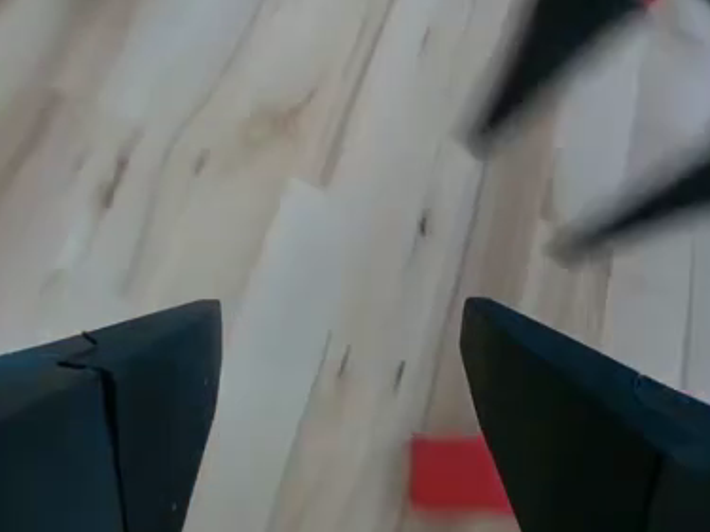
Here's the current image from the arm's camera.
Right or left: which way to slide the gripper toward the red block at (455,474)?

Right

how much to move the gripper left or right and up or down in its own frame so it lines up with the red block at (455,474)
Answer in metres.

0.062 m to the right, 0.136 m down

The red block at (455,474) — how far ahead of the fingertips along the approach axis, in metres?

Roughly 0.114 m

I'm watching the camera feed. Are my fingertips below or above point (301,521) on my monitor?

Above

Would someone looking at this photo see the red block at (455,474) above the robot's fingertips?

No

